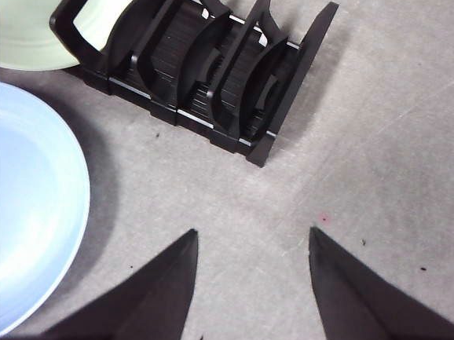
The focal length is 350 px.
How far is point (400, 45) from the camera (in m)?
0.354
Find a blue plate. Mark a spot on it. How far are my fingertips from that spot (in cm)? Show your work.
Where the fingertips would meet: at (255, 240), depth ≈ 12.3 cm
Blue plate: at (41, 177), depth ≈ 28.2 cm
Ahead = object depth - fingertip depth = 28.2 - 12.3 = 15.9 cm
Right of the fingertips ≈ -16.9 cm
Down from the fingertips ≈ -1.2 cm
Total distance = √(ahead² + right² + down²) = √(15.9² + (-16.9)² + (-1.2)²) = 23.2 cm
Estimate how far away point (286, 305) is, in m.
0.279
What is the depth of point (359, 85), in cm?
33.8
